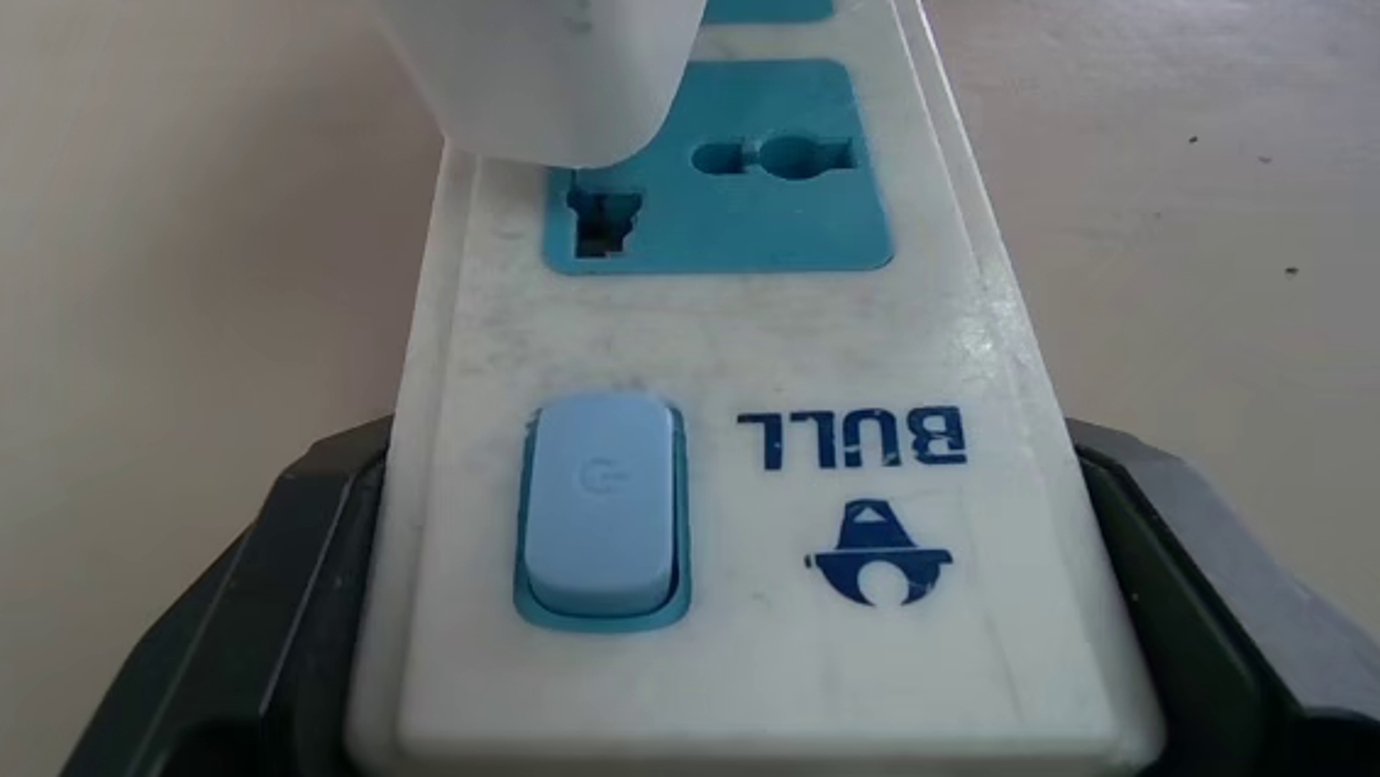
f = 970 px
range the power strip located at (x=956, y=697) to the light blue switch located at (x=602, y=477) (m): 0.029
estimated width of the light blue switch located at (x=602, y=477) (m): 0.011
